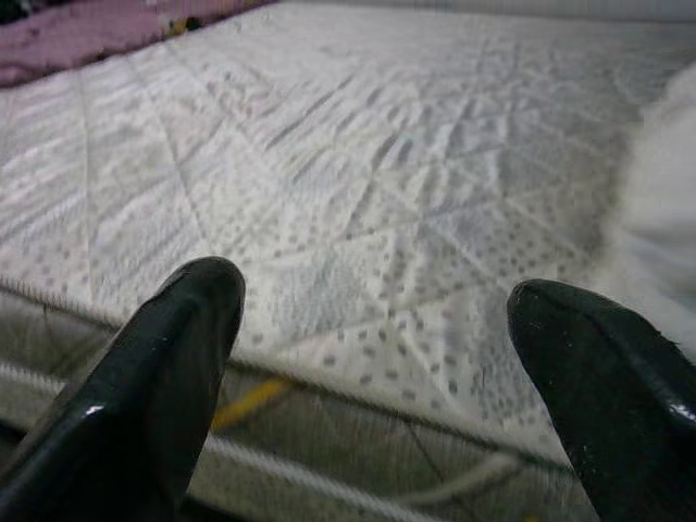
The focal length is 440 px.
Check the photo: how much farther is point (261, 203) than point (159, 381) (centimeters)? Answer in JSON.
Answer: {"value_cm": 38.3}
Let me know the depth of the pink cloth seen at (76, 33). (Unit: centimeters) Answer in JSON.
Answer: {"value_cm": 97.9}
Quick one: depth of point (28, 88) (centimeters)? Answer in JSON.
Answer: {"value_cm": 74.4}
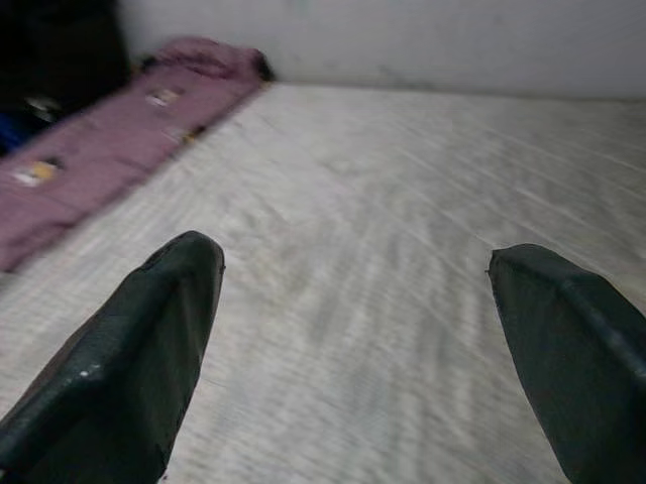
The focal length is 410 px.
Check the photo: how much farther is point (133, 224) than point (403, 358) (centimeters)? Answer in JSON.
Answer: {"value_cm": 26.5}
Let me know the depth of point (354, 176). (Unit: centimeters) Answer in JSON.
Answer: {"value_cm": 89.5}
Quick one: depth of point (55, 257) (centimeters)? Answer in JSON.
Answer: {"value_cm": 73.1}
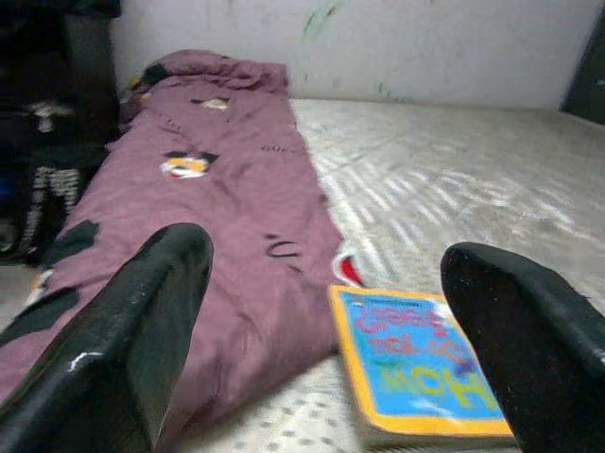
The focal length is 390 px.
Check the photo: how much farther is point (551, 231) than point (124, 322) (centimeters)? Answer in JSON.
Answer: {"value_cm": 61.8}
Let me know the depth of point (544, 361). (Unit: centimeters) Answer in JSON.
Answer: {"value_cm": 6.5}
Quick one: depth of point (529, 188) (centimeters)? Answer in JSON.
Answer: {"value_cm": 85.3}
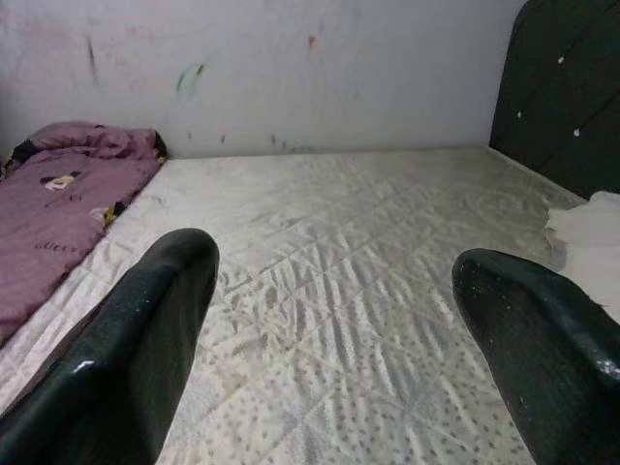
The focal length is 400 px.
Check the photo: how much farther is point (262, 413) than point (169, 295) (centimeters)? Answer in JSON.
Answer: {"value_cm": 43.9}
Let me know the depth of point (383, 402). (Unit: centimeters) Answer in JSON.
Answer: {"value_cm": 52.4}
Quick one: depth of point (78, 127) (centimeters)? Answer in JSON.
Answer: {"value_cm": 132.1}
